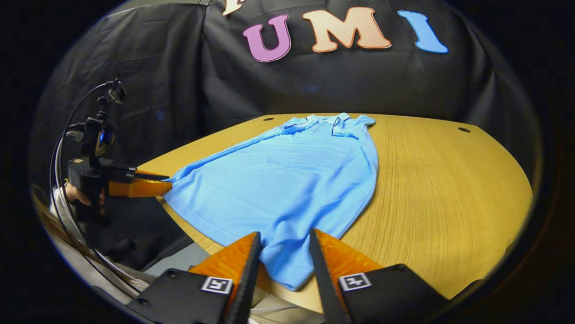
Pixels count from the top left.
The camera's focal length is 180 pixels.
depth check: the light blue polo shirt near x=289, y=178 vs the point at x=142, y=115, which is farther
The point at x=142, y=115, it's more distant.
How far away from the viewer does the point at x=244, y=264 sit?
Around 3.5 in.
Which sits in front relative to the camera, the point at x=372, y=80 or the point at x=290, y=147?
The point at x=290, y=147 is closer.
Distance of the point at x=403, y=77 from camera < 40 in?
Yes
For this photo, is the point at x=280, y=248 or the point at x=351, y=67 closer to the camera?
The point at x=280, y=248 is the nearer one.
